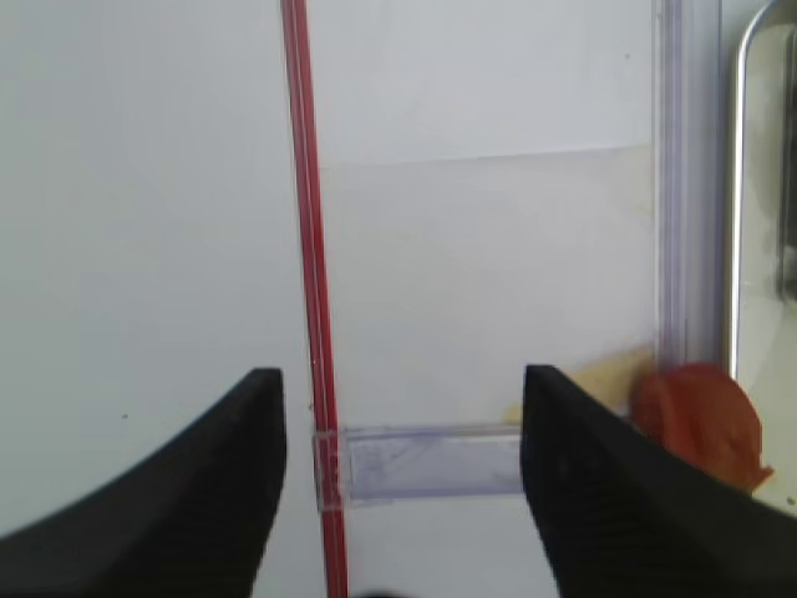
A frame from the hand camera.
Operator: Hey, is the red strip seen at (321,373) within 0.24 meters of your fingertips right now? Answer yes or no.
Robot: Yes.
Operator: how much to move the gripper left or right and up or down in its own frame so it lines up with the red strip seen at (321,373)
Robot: 0.037 meters to the left / 0.085 meters down.
